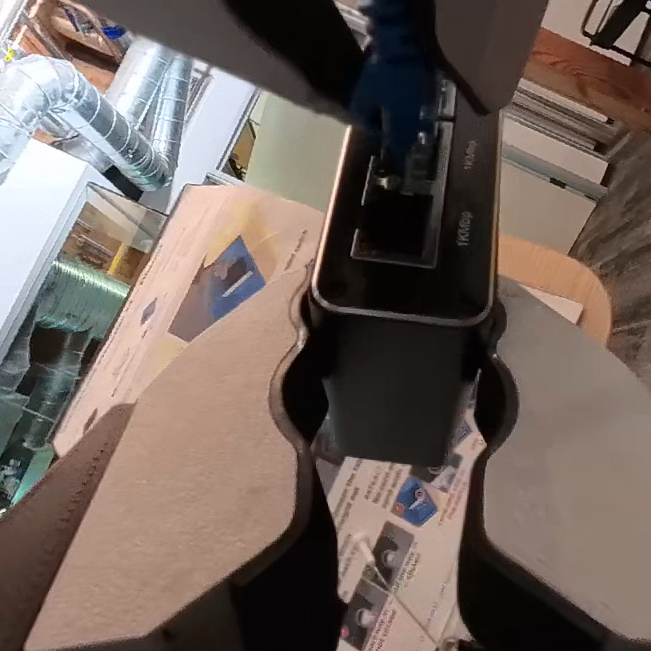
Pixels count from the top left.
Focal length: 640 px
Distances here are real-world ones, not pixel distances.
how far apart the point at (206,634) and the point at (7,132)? Roughly 119.0 inches.
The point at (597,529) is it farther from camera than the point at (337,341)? no
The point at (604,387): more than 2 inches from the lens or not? yes
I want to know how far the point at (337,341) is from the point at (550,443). About 1.5 inches.
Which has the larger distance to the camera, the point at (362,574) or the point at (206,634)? The point at (362,574) is the farther one.
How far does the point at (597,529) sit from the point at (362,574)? Somewhere around 15.4 inches.
